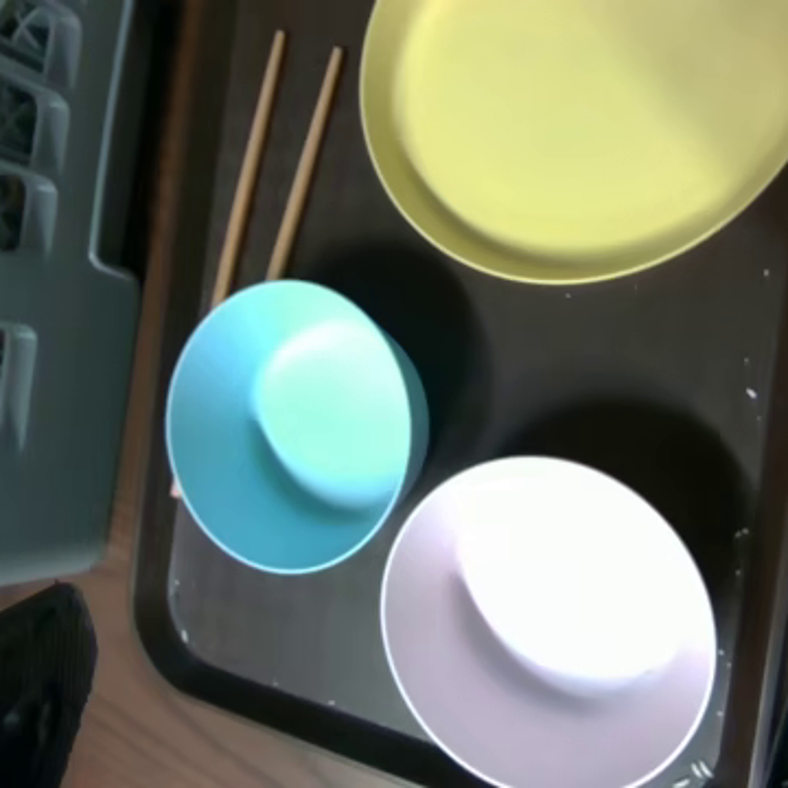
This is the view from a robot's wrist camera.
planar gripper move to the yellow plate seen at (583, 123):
59 millimeters right, then 50 millimeters up
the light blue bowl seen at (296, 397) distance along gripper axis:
235 millimeters
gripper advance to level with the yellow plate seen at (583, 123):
237 millimeters
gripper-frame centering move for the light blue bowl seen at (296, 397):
67 millimeters left, then 73 millimeters down
